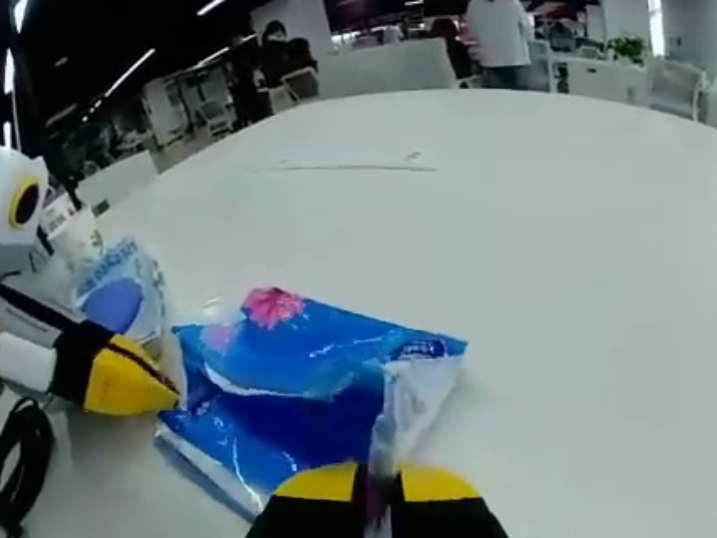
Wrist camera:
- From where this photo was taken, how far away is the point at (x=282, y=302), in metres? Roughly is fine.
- 0.19 metres.
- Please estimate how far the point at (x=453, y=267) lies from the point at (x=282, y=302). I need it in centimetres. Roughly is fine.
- 10 centimetres.
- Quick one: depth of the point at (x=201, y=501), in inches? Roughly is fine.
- 5 inches.
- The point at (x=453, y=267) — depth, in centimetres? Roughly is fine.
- 21 centimetres.
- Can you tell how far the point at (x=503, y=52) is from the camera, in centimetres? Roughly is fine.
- 196 centimetres.
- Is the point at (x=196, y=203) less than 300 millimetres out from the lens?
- Nope.
